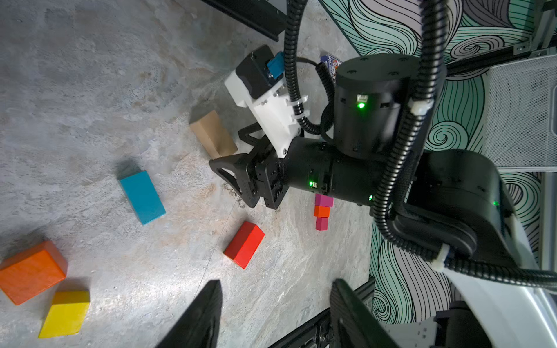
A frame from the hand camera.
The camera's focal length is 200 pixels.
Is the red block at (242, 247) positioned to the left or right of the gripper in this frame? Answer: Left.
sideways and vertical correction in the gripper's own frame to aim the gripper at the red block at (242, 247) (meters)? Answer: 0.048m left / 0.130m down.
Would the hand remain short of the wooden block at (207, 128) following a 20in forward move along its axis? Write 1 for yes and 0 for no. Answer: 0
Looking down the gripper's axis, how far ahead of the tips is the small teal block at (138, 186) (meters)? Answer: 0.114m.
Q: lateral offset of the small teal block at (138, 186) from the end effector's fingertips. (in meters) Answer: 0.141m left.
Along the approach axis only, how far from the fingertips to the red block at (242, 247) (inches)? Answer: 6.1in.
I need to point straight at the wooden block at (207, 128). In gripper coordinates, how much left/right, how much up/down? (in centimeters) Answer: 8.5cm left / 2.8cm up.
